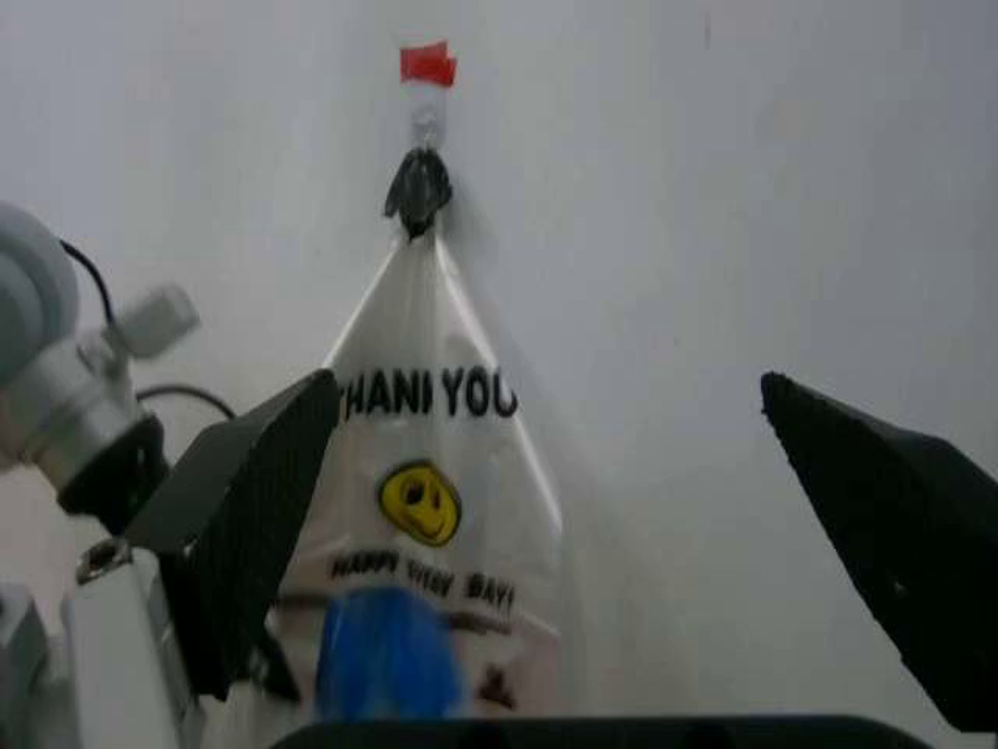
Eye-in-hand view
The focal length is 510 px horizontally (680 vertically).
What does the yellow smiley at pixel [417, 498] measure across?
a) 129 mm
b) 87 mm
b
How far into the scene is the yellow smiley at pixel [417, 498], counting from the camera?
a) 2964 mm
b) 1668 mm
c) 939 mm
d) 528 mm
d
